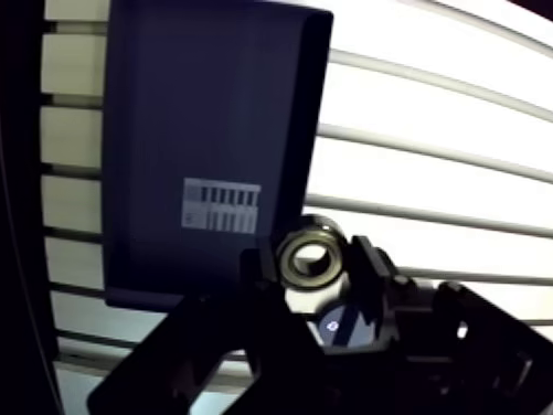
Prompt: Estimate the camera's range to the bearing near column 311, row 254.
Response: Somewhere near 0.185 meters.

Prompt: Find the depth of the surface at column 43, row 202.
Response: Somewhere near 0.273 meters.

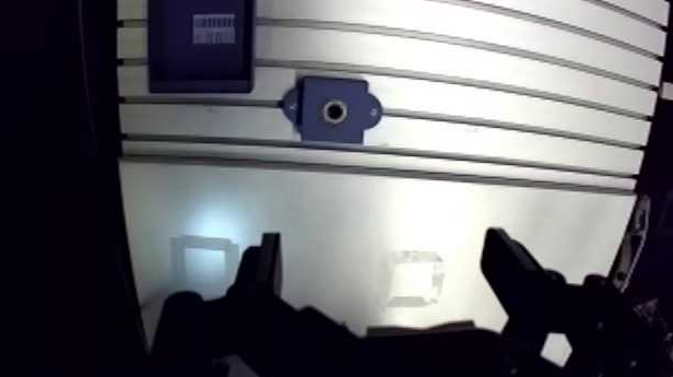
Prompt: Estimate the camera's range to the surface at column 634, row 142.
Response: Somewhere near 0.548 meters.

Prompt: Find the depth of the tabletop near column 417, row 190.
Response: Somewhere near 0.545 meters.

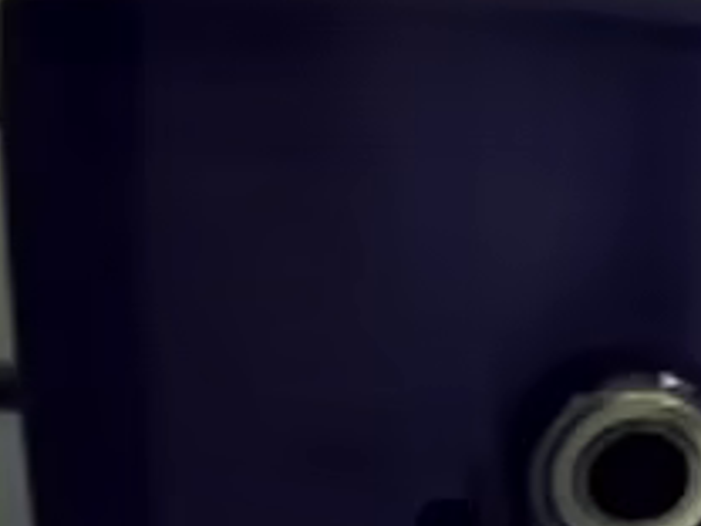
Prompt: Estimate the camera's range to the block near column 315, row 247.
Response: Somewhere near 0.197 meters.

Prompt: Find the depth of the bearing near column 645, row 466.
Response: Somewhere near 0.198 meters.

